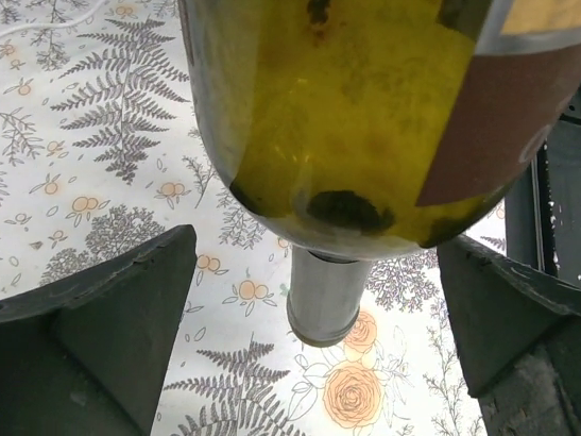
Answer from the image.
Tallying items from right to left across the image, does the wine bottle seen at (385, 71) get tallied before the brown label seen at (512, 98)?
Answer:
no
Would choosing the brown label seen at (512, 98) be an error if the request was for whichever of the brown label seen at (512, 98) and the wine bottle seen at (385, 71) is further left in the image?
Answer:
yes
